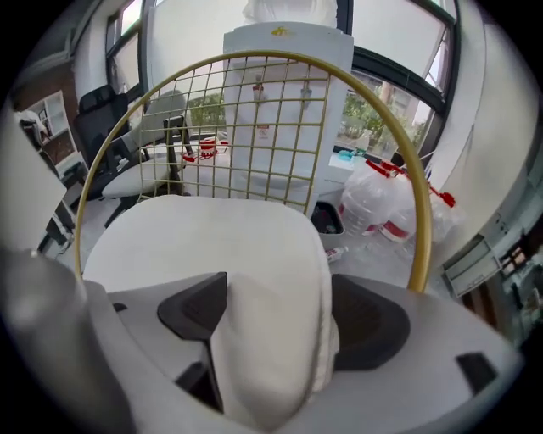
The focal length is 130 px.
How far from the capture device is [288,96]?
218mm

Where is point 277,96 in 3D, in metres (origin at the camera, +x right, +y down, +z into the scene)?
(0.000, -0.260, 0.223)

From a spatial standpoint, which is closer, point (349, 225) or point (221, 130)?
point (349, 225)

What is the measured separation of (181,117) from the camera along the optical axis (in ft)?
1.185

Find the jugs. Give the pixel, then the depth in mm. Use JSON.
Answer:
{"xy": [385, 207], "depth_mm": 448}

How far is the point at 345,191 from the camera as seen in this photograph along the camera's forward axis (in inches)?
23.77

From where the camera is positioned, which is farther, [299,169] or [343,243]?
[343,243]

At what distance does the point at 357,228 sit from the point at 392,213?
193 millimetres

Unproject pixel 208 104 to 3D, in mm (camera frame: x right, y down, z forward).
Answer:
(-554, -882, 769)

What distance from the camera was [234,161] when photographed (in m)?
0.359

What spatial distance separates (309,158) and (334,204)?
57.1 centimetres

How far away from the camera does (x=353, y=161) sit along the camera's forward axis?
2.105 feet

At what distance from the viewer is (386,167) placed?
1.343ft

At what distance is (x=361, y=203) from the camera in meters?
0.523

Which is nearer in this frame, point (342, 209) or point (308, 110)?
point (308, 110)

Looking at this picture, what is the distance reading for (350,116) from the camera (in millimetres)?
700

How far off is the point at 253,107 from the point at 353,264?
88.8 cm
